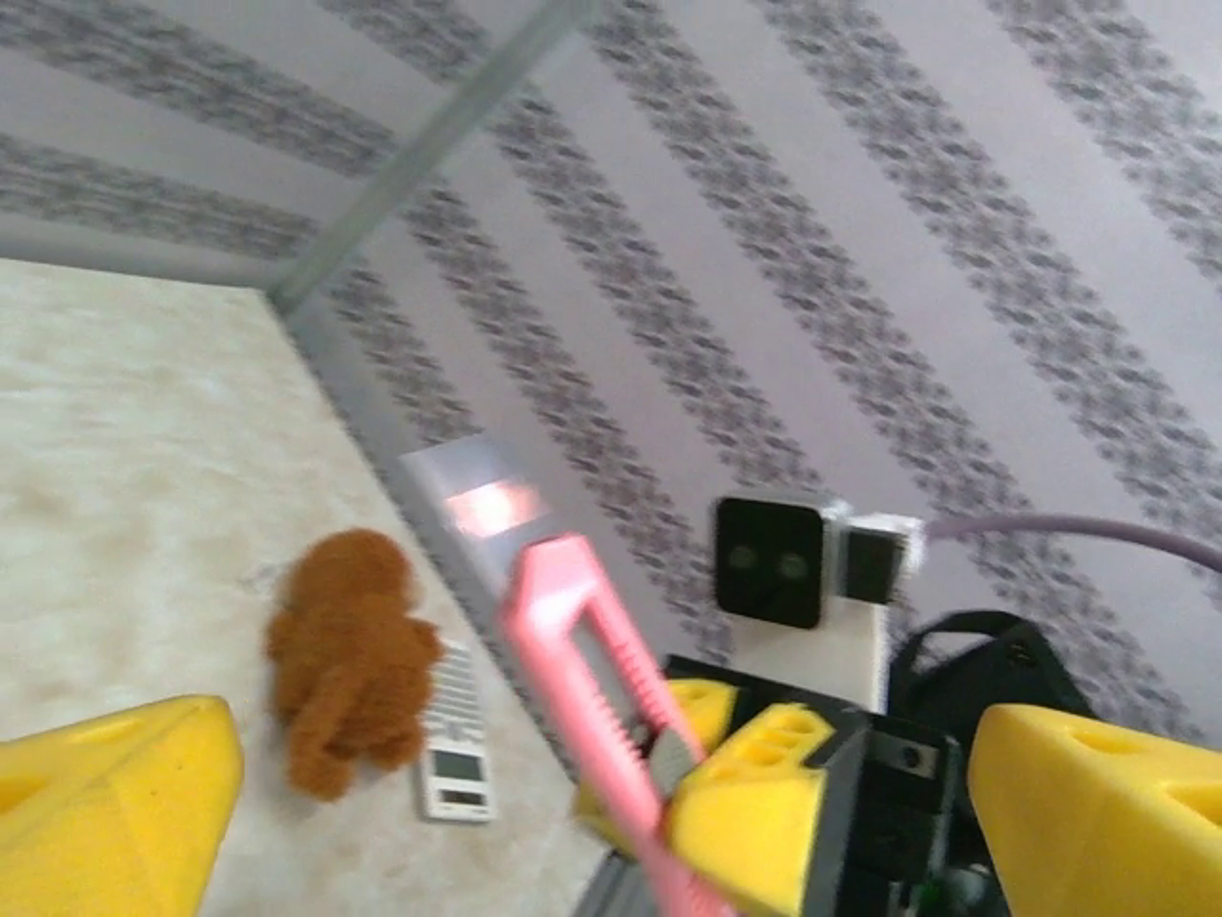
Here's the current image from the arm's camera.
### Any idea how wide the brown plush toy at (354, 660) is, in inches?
4.8 inches

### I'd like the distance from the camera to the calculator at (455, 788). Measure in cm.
62.1 centimetres

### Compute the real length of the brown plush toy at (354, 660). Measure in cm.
17.7 centimetres

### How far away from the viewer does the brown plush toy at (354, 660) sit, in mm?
529 millimetres

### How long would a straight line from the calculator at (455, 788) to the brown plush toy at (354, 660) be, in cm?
16.8 centimetres

